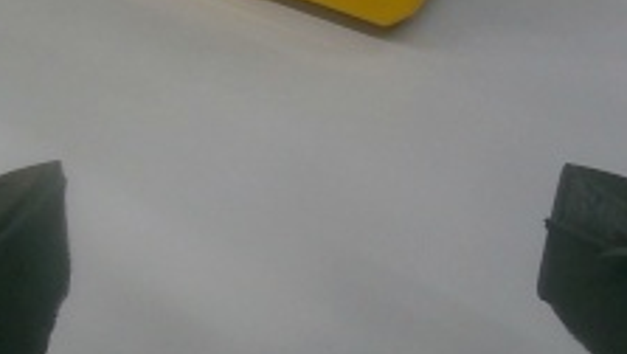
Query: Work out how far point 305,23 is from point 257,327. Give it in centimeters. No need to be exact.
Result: 15
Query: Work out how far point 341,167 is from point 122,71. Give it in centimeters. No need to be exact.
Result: 10
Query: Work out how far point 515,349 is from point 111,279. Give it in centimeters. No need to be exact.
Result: 12
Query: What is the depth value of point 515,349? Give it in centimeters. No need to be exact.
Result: 18
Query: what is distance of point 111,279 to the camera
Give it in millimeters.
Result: 177
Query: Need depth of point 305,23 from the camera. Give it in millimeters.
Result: 272
